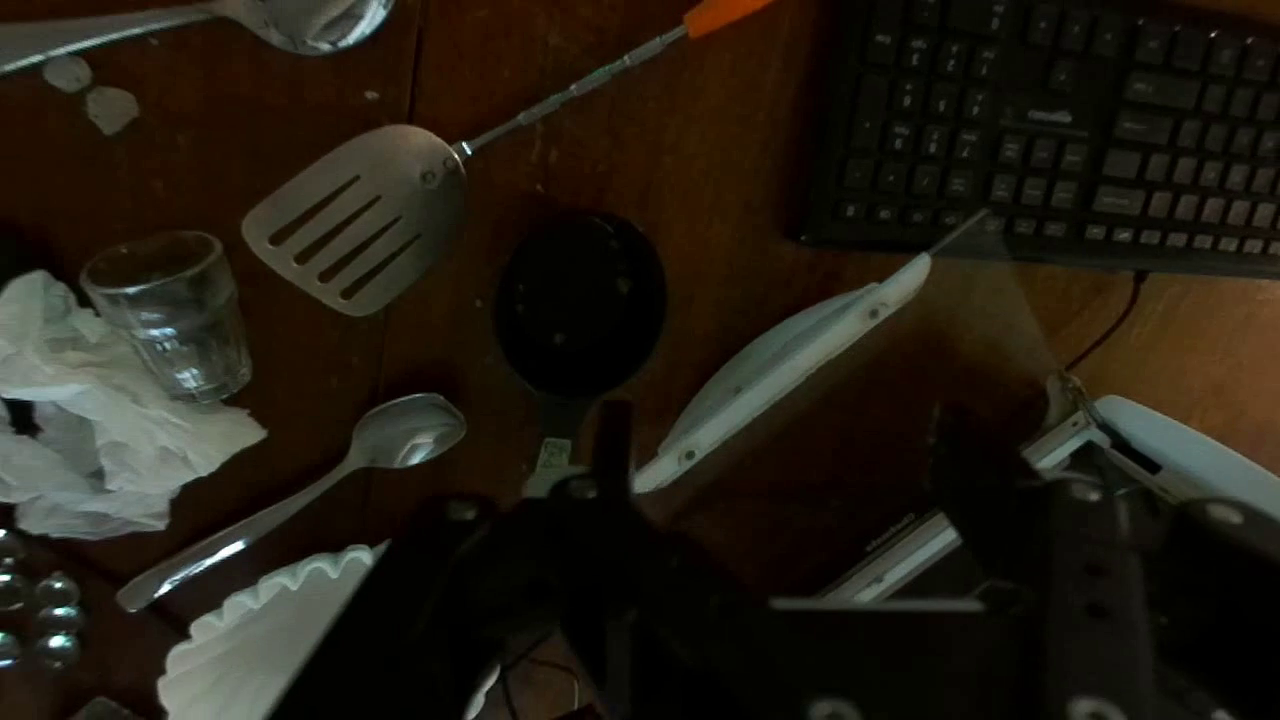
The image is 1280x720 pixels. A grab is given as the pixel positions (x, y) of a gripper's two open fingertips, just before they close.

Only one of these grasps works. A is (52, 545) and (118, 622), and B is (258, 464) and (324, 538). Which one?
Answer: B

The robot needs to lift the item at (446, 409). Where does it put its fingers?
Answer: [[272, 480], [312, 523]]

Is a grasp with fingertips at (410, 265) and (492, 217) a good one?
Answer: No

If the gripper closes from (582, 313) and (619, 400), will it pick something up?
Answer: Yes

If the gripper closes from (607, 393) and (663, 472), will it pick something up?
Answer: No

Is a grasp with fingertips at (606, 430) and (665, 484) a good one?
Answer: No

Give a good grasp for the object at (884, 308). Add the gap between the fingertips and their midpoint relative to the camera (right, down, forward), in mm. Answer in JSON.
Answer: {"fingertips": [[739, 314], [786, 400]], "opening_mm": 62, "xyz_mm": [64, -2, 396]}

